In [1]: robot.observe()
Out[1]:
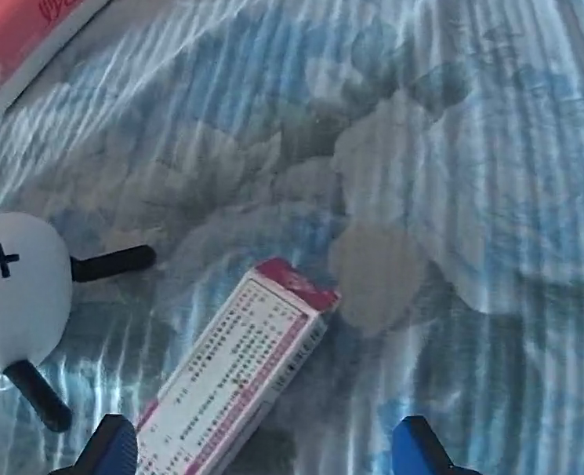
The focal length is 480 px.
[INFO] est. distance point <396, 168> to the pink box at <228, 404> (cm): 11
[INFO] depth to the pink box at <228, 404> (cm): 14
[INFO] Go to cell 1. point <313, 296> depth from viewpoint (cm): 15
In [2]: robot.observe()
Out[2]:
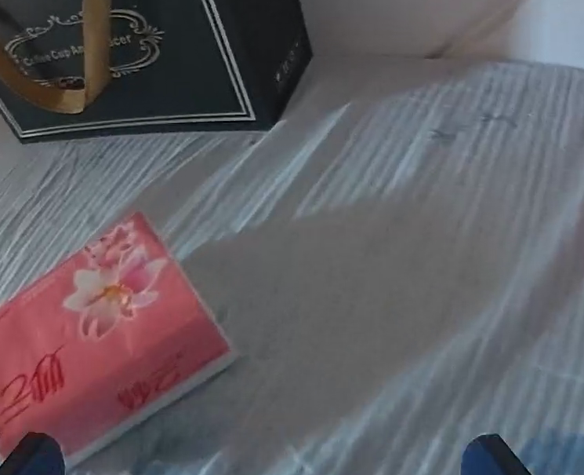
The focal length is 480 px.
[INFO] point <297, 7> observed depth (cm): 36
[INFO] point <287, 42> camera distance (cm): 35
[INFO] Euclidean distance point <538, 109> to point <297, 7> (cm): 20
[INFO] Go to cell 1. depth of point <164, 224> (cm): 19
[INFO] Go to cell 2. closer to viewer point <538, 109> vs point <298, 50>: point <538, 109>
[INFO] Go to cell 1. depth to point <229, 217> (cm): 18
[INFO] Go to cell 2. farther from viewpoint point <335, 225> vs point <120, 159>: point <120, 159>
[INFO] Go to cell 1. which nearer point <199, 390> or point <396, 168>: point <199, 390>
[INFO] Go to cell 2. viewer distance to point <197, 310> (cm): 19
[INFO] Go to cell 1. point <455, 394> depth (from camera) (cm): 14
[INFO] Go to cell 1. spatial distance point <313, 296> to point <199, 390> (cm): 5
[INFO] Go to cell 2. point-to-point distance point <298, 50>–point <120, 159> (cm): 17
